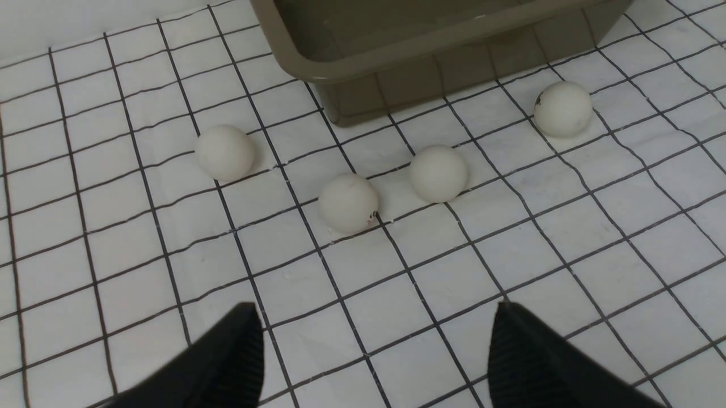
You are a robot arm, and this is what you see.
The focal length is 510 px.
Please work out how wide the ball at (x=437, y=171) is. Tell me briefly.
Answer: roughly 4.0 centimeters
